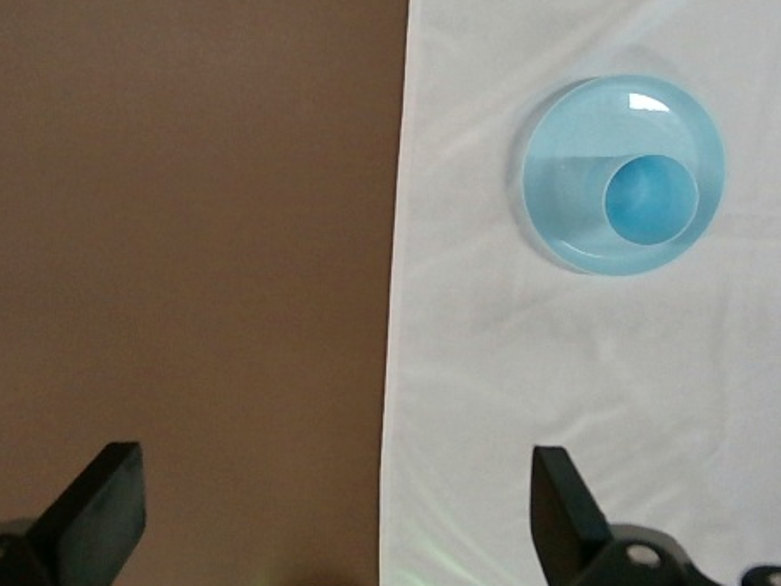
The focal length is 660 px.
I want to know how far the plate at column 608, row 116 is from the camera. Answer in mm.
~599 mm
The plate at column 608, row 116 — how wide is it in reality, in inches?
~7.4 in
